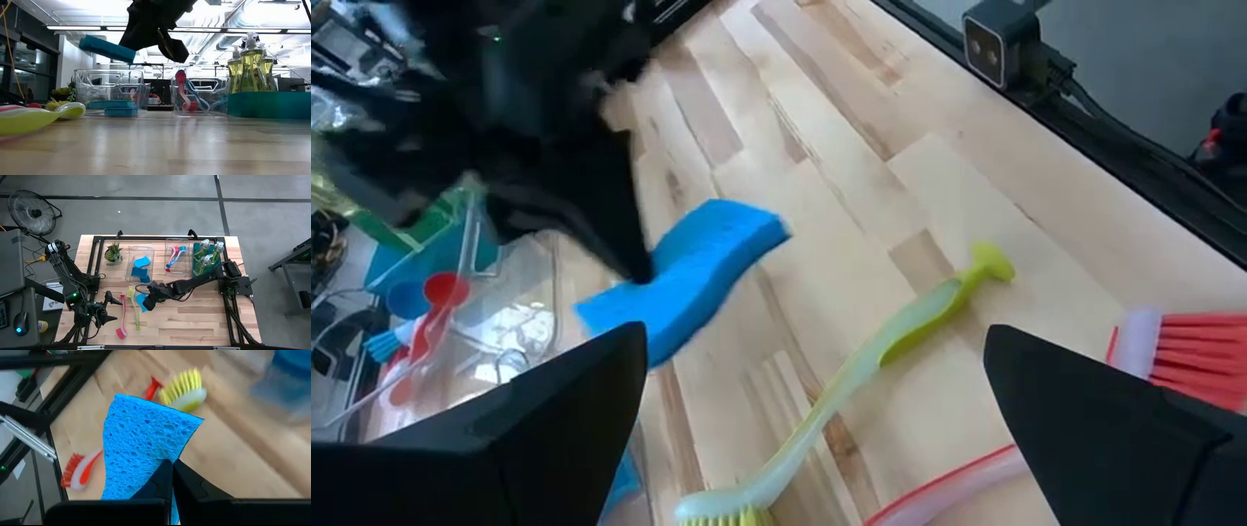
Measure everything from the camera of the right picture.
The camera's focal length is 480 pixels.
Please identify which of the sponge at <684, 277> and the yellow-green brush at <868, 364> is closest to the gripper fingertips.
Of the sponge at <684, 277> and the yellow-green brush at <868, 364>, the one closer to the gripper's fingertips is the sponge.

